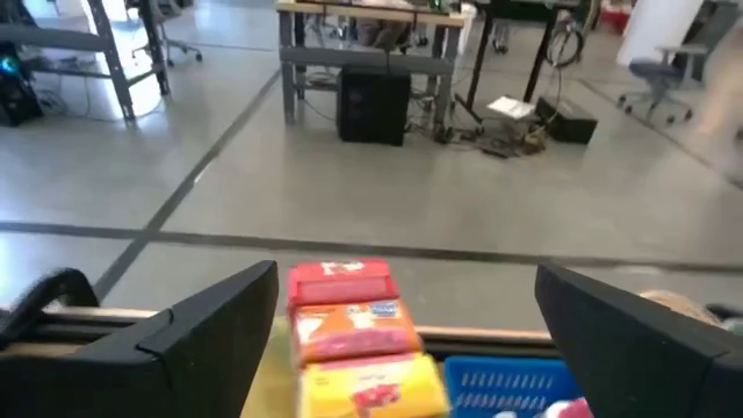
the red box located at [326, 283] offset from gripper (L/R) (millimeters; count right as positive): -43
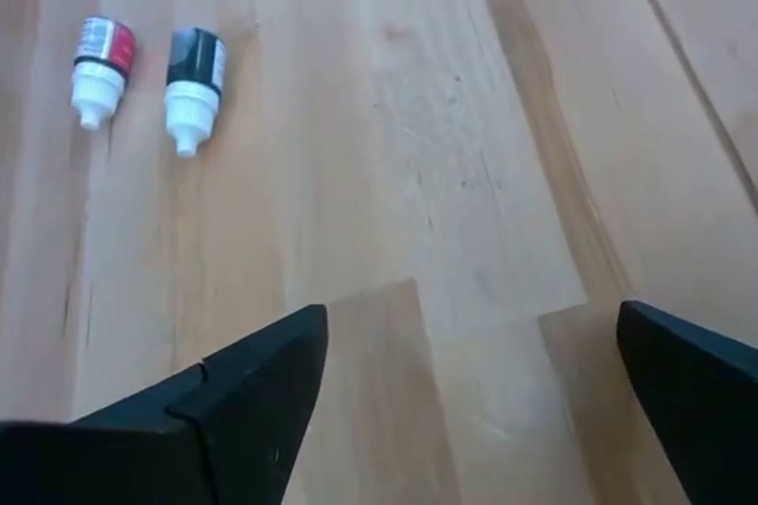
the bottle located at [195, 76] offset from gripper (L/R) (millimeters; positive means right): -100
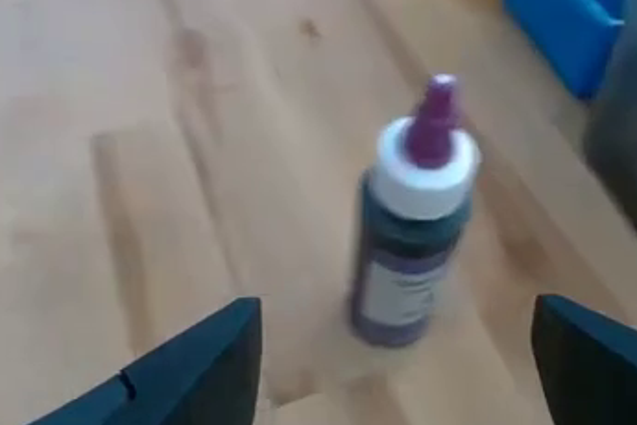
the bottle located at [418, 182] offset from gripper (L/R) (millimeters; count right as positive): 6
